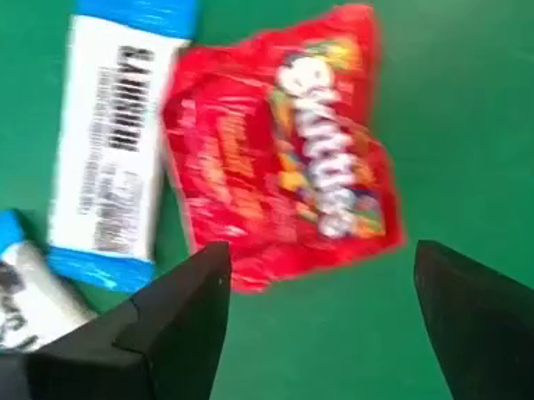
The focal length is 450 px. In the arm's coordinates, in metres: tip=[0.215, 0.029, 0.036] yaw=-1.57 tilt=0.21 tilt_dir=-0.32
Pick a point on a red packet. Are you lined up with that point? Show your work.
Red packet: pixel (292, 181)
Going straight down, the gripper lands at: (312, 227)
Gap right in the image ≈ -0.007 m
Gap up in the image ≈ 0.015 m
Image right, in the arm's axes = (cos(yaw), sin(yaw)) = (cos(-1.57), sin(-1.57)) = (0.001, -1.000)
Image up, in the arm's axes = (-sin(yaw), cos(yaw)) = (1.000, 0.001)
Move = gap right × image right + gap up × image up = -0.007 × (0.001, -1.000) + 0.015 × (1.000, 0.001) = (0.015, 0.007) m
New position = tip + move = (0.215, 0.029) + (0.015, 0.007) = (0.230, 0.036) m
Length of the move = √(0.015² + 0.007²) = 0.017 m
Lined up (within 0.02 m)? 0.017 < 0.02, so yes
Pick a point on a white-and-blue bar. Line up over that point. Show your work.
White-and-blue bar: pixel (117, 140)
Going straight down, the gripper lands at: (312, 227)
Gap right in the image ≈ -0.059 m
Gap up in the image ≈ 0.028 m
Image right, in the arm's axes = (cos(yaw), sin(yaw)) = (cos(-1.57), sin(-1.57)) = (0.001, -1.000)
Image up, in the arm's axes = (-sin(yaw), cos(yaw)) = (1.000, 0.001)
Move = gap right × image right + gap up × image up = -0.059 × (0.001, -1.000) + 0.028 × (1.000, 0.001) = (0.028, 0.059) m
New position = tip + move = (0.215, 0.029) + (0.028, 0.059) = (0.243, 0.088) m
Length of the move = √(0.028² + 0.059²) = 0.065 m
Already lined up (within 0.02 m)? 0.065 ≥ 0.02, so no
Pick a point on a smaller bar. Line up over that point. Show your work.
Smaller bar: pixel (4, 278)
Going straight down, the gripper lands at: (312, 227)
Gap right in the image ≈ -0.097 m
Gap up in the image ≈ -0.014 m
Image right, in the arm's axes = (cos(yaw), sin(yaw)) = (cos(-1.57), sin(-1.57)) = (0.001, -1.000)
Image up, in the arm's axes = (-sin(yaw), cos(yaw)) = (1.000, 0.001)
Move = gap right × image right + gap up × image up = -0.097 × (0.001, -1.000) + (-0.014) × (1.000, 0.001) = (-0.014, 0.097) m
New position = tip + move = (0.215, 0.029) + (-0.014, 0.097) = (0.201, 0.126) m
Length of the move = √((-0.014)² + 0.097²) = 0.098 m
Already lined up (within 0.02 m)? 0.098 ≥ 0.02, so no
